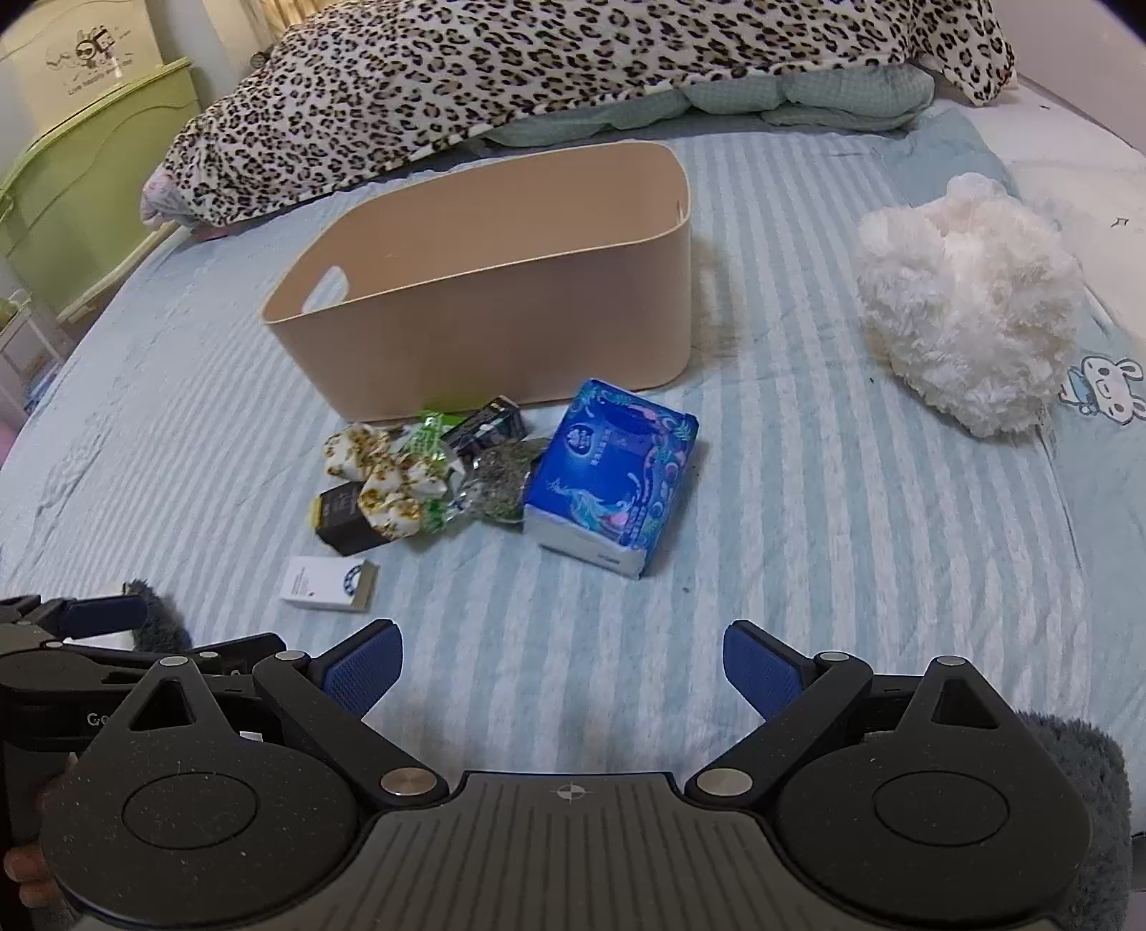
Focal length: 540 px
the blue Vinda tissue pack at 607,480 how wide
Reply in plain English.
Just about 0.07 metres.

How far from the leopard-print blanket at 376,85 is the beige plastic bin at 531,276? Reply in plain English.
Roughly 0.63 metres in a straight line.

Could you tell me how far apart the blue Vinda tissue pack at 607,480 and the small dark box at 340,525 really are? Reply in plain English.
The distance is about 0.16 metres.

